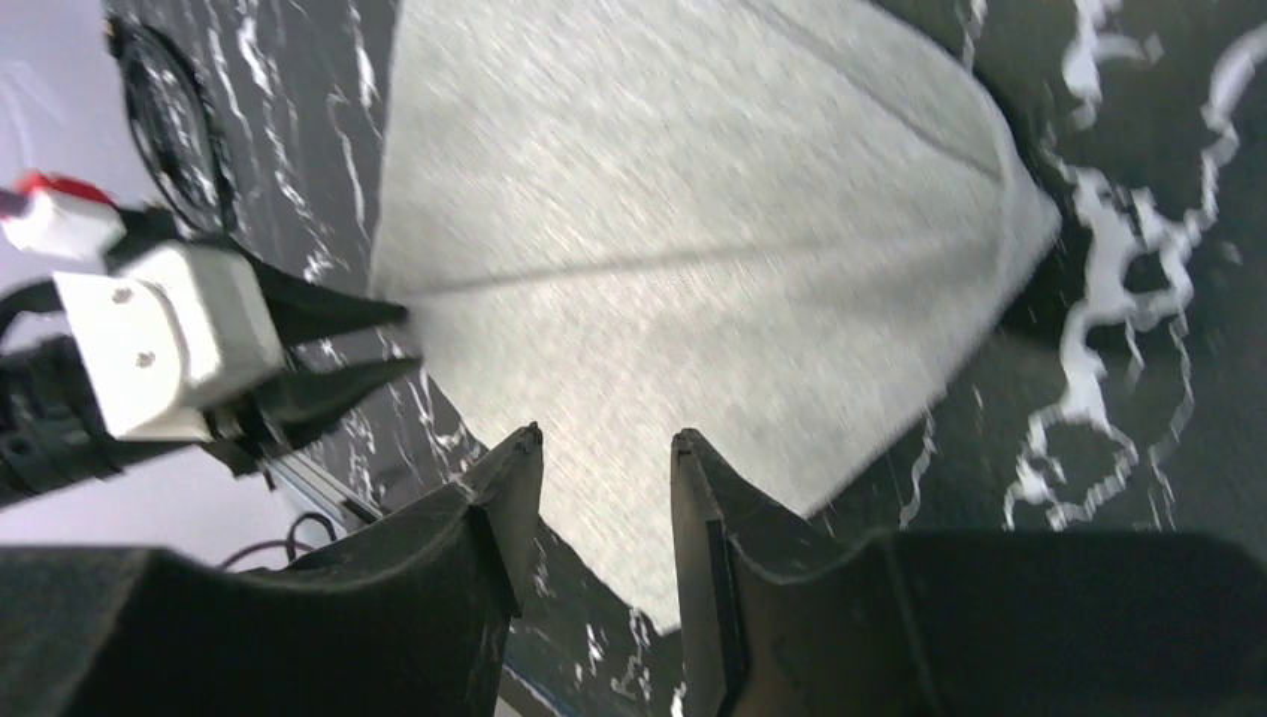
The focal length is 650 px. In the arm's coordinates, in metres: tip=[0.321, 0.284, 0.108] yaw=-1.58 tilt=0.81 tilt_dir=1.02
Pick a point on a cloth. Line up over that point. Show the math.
Cloth: pixel (714, 238)
Going straight down, the gripper lands at: (795, 320)
Offset right in the picture ≈ -0.031 m
Offset up in the picture ≈ 0.022 m
Picture right, in the arm's axes = (cos(yaw), sin(yaw)) = (cos(-1.58), sin(-1.58)) = (-0.009, -1.000)
Picture up, in the arm's axes = (-sin(yaw), cos(yaw)) = (1.000, -0.009)
Move = offset right · picture right + offset up · picture up = -0.031 · (-0.009, -1.000) + 0.022 · (1.000, -0.009) = (0.022, 0.031) m
Goal = tip + move = (0.321, 0.284) + (0.022, 0.031) = (0.343, 0.315) m
Distance to move = √(0.022² + 0.031²) = 0.038 m
Lined up to begin with (within 0.02 m)? 0.038 ≥ 0.02, so no
